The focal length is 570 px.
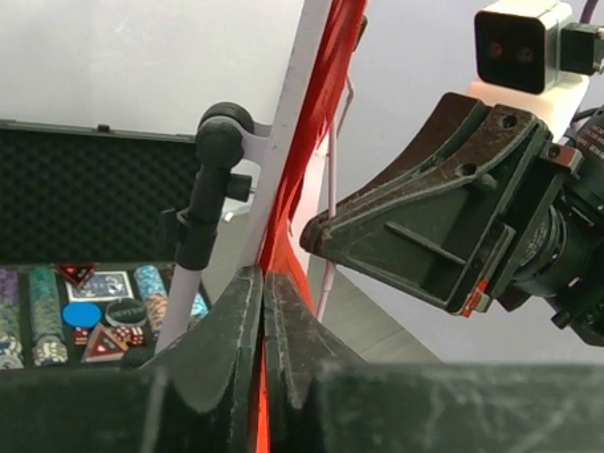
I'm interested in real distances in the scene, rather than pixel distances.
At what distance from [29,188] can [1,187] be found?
3.7 cm

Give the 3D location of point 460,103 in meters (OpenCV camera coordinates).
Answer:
(0.081, -0.063, 0.298)

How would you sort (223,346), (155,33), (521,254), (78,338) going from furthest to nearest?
(155,33) > (78,338) > (521,254) > (223,346)

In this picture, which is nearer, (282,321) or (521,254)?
(282,321)

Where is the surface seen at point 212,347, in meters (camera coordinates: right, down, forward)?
(-0.014, 0.018, 0.087)

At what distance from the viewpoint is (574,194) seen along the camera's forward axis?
334 mm

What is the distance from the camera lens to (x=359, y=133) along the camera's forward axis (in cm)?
111.1

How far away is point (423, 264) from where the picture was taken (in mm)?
276

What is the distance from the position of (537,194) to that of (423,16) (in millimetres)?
798

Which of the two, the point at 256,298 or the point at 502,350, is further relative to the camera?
the point at 502,350

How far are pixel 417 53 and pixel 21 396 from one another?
1046 millimetres

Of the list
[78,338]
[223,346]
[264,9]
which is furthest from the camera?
[264,9]

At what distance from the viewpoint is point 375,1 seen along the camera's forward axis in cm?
104.6

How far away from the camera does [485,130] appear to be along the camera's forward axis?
28.1 cm

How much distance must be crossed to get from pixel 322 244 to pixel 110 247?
721mm

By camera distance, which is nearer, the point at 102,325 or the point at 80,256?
the point at 102,325

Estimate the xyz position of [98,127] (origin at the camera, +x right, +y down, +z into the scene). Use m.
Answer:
(-0.301, -0.146, 0.824)

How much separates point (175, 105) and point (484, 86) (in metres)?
0.735

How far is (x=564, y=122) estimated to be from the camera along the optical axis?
0.979ft

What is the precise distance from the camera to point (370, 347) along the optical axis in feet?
3.305

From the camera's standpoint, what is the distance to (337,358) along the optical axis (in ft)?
0.282

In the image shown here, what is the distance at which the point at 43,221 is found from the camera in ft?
2.713

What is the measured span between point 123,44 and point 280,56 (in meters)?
0.334
